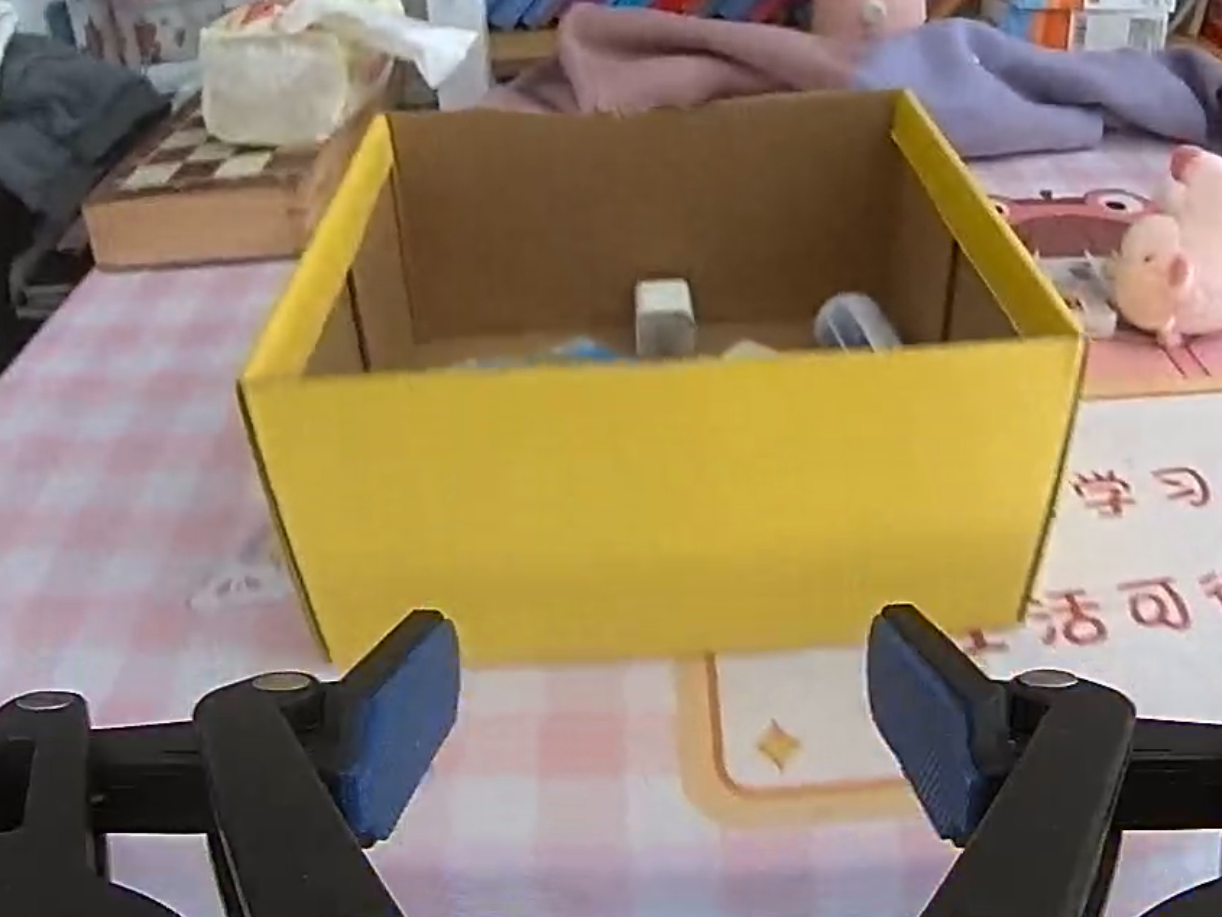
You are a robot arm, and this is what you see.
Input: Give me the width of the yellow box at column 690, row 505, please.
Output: 23.8 cm
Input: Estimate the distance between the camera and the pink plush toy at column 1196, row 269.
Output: 47.5 cm
